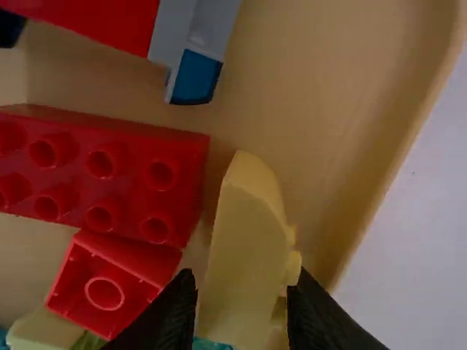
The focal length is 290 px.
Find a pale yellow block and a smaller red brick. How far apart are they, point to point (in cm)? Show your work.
Pale yellow block: at (248, 248), depth ≈ 7.3 cm
Smaller red brick: at (110, 287), depth ≈ 9.2 cm
Difference in the image plane ≈ 4.8 cm
Depth difference = 9.2 − 7.3 = 1.9 cm
Total distance = √(difference in the image plane² + depth difference²) = √(4.8² + 1.9²) = 5.2 cm
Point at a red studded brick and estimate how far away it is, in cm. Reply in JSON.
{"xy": [103, 175], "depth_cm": 7.8}
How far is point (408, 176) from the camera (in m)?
0.09
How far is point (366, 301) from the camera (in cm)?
11.0
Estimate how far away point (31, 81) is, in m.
0.10
